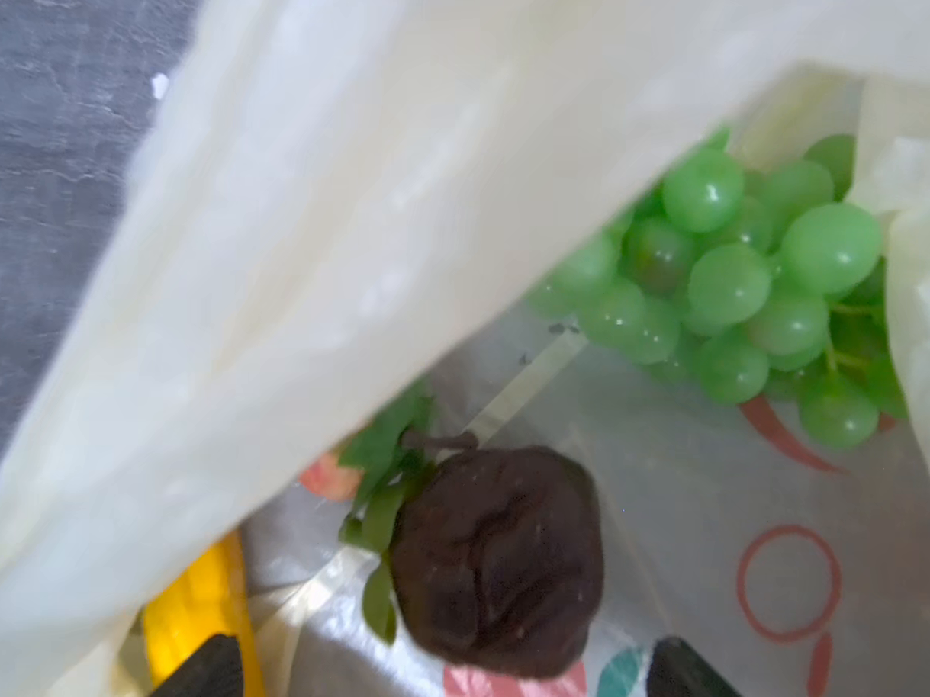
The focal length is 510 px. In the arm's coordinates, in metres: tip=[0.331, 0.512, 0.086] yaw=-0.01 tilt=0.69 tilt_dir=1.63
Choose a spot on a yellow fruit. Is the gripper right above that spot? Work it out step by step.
Yellow fruit: at (200, 605)
Going straight down, the gripper lands at: (450, 621)
Gap right in the image ≈ -0.068 m
Gap up in the image ≈ 0.000 m
Image right, in the arm's axes = (cos(yaw), sin(yaw)) = (cos(-0.01), sin(-0.01)) = (1.000, -0.010)
Image up, in the arm's axes = (-sin(yaw), cos(yaw)) = (0.010, 1.000)
Move = gap right * image right + gap up * image up = -0.068 * (1.000, -0.010) + 0.000 * (0.010, 1.000) = (-0.068, 0.001) m
New position = tip + move = (0.331, 0.512) + (-0.068, 0.001) = (0.263, 0.513) m
Length of the move = sqrt((-0.068)^2 + 0.001^2) = 0.068 m
Lined up (within 0.02 m)? 0.068 >= 0.02, so no
